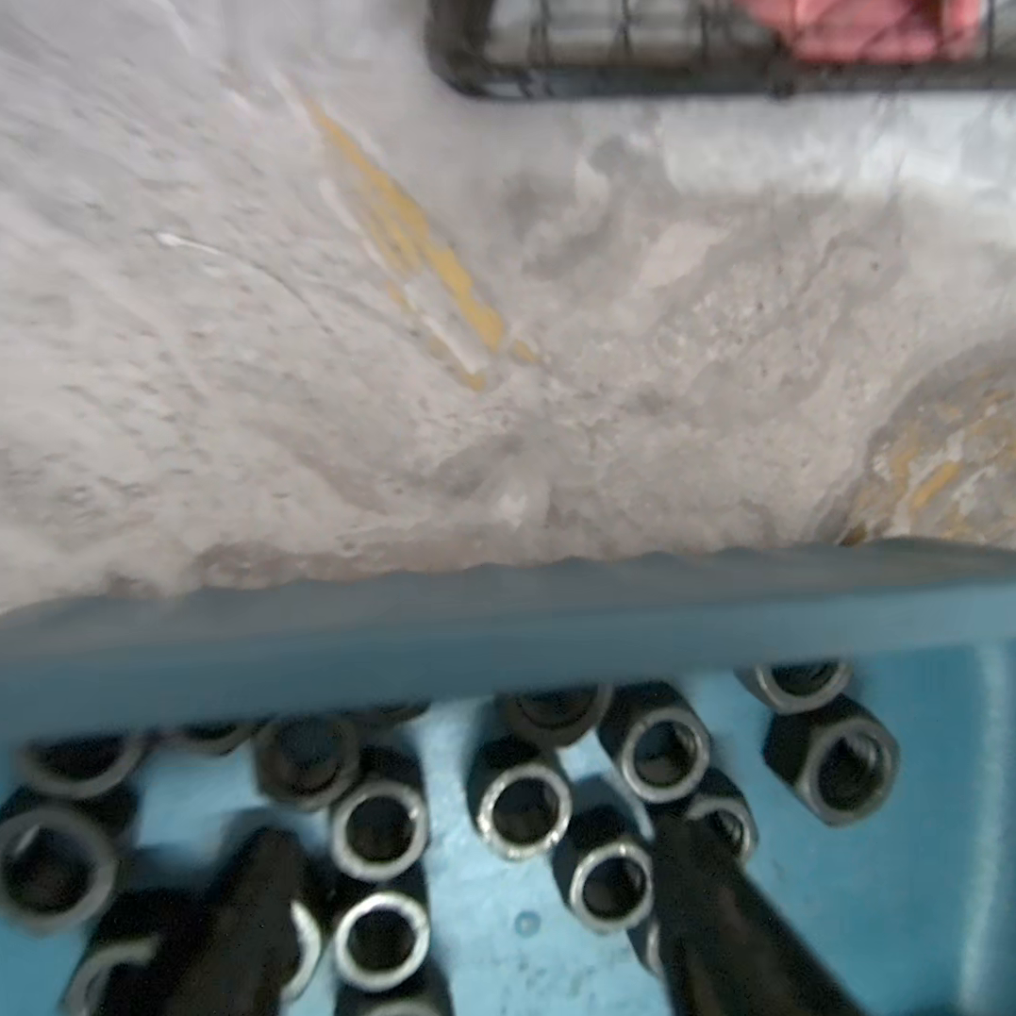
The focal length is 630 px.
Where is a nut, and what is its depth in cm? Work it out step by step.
Position in the image: (834, 753)
Edge pixels: (796, 715), (881, 804)
Apparent size = sqrt((881 - 796)**2 + (804 - 715)**2) = 123 px
True size ~ 2.3 cm
Depth = focal length * true size / apparent size = 630 * 2.3 / 123 = 11.8 cm
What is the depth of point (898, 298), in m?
0.124
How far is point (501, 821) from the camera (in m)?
0.114
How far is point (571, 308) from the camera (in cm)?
11.5
